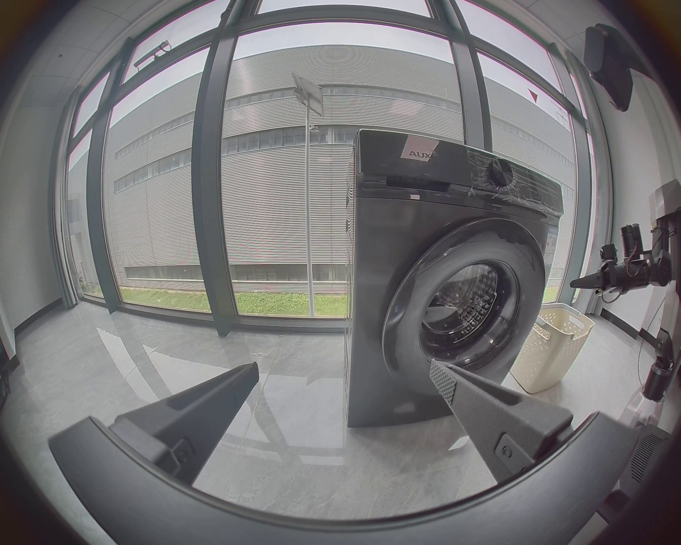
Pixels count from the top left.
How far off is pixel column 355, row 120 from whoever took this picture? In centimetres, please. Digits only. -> 76.9
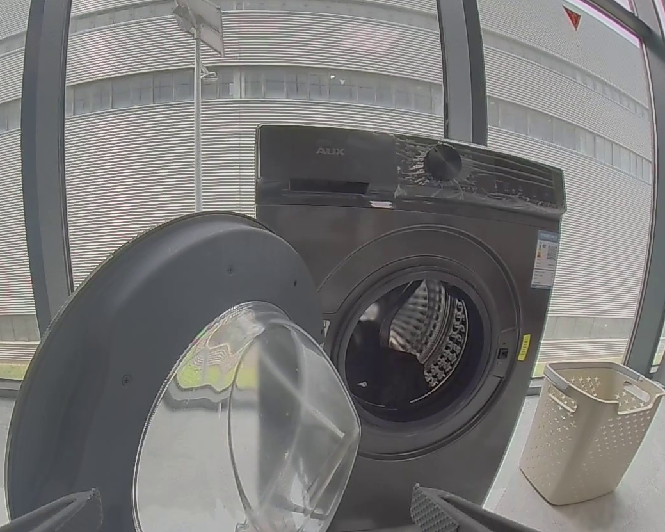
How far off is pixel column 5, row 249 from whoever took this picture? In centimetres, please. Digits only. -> 89.1
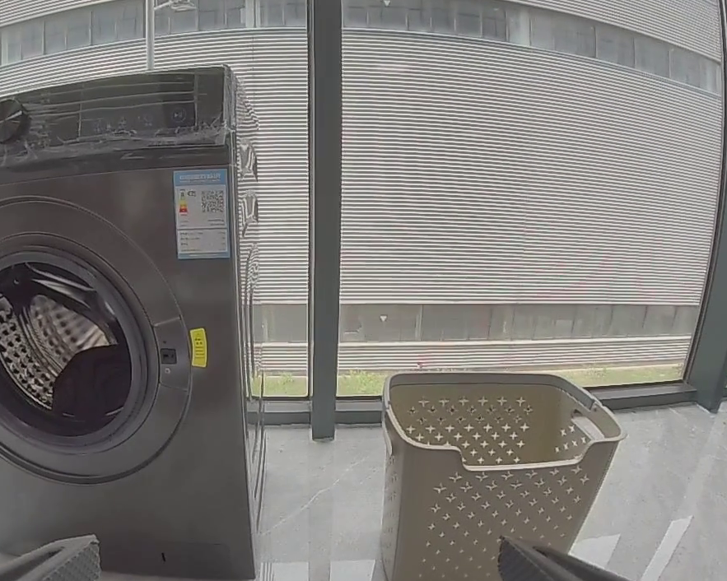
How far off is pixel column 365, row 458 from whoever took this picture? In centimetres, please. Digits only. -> 107.0
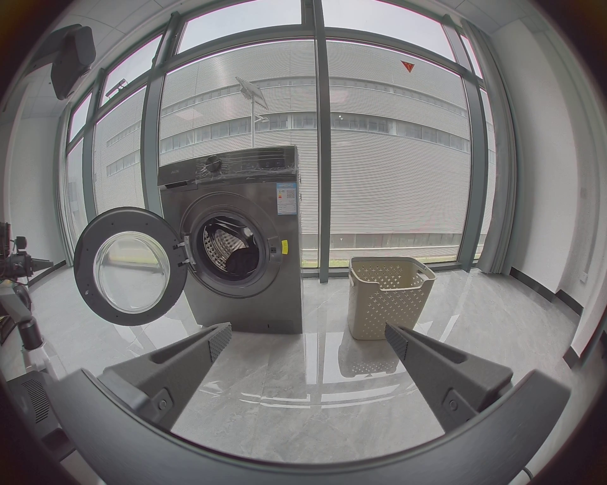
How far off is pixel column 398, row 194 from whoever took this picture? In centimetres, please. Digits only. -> 111.5
